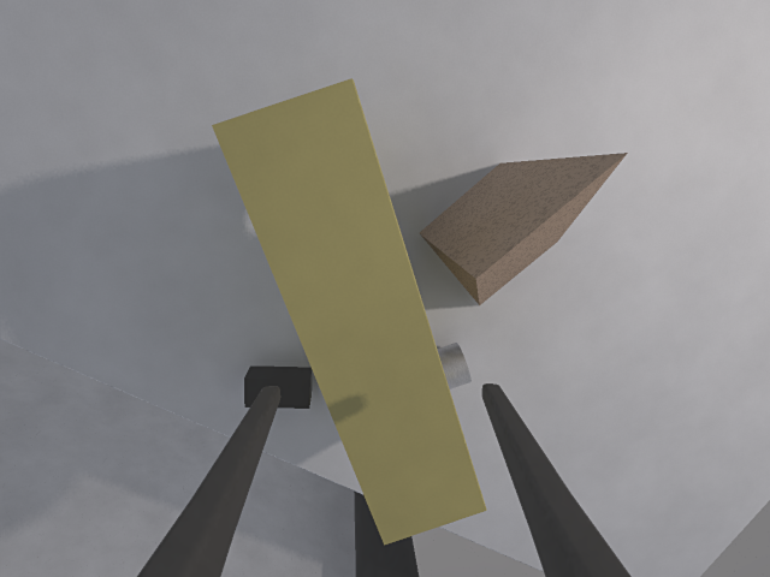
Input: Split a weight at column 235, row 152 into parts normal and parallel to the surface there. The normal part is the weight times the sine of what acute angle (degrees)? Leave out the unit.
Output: 90
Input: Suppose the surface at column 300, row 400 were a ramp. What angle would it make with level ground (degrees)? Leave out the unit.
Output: 0
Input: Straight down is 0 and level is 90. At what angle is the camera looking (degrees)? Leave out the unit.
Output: 16
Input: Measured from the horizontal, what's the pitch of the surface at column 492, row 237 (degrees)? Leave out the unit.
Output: 90
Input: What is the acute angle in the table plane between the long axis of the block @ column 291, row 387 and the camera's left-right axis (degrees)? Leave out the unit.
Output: 4
